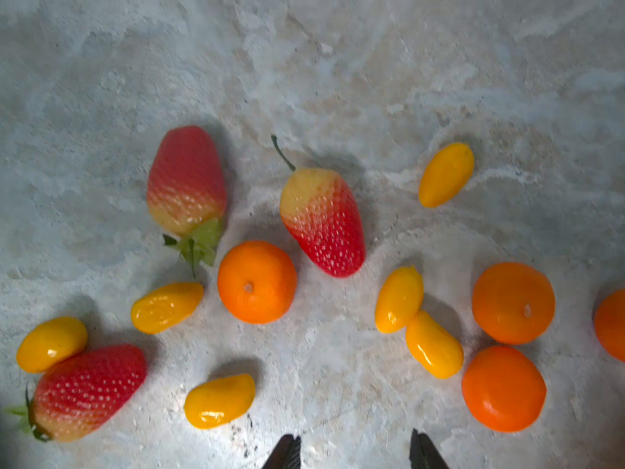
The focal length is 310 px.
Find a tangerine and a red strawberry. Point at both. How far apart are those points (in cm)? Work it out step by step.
Tangerine: pixel (257, 272), depth ≈ 16.2 cm
Red strawberry: pixel (319, 209), depth ≈ 16.2 cm
Offset across the image ≈ 4.4 cm
Depth offset = 16.2 - 16.2 = 0.0 cm
Straight-line distance = sqrt(offset across the image^2 + depth offset^2) = sqrt(4.4^2 + 0.0^2) = 4.4 cm
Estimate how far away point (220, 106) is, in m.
0.190
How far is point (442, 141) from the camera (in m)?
0.191
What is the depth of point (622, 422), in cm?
19.5
